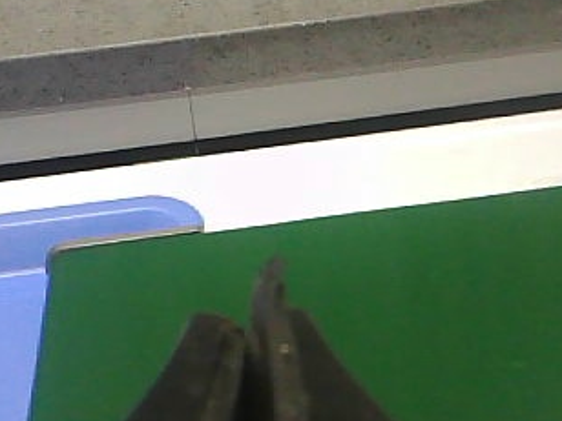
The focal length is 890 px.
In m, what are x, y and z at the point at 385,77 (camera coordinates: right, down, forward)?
(0.073, -0.093, 0.620)

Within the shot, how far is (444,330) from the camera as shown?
393 millimetres

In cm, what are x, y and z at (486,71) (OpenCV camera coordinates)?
(14.3, -9.7, 62.8)

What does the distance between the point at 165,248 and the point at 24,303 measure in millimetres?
121

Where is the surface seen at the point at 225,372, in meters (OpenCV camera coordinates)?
(-0.006, 0.018, 0.100)

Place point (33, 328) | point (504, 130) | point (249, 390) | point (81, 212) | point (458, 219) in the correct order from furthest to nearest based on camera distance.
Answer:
point (504, 130)
point (81, 212)
point (33, 328)
point (458, 219)
point (249, 390)

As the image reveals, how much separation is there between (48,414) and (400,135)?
13.79 inches

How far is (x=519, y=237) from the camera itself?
436mm

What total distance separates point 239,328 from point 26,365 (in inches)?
15.50

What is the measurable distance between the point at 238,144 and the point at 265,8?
100mm

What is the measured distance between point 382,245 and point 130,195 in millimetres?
224

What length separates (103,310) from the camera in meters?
0.416

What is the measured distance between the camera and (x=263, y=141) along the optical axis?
64.3 centimetres

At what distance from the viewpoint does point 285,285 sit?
0.418 metres

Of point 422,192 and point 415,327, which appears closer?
point 415,327

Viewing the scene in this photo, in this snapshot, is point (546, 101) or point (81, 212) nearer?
point (81, 212)

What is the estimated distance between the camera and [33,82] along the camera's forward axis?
23.01 inches

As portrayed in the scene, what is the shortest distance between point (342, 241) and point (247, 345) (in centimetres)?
33.0

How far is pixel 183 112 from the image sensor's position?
0.618 meters

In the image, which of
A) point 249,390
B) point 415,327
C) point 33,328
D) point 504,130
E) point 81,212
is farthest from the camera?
point 504,130

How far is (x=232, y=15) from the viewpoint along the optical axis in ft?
1.965

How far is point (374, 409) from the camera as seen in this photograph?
0.090m

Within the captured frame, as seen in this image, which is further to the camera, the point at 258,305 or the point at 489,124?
the point at 489,124
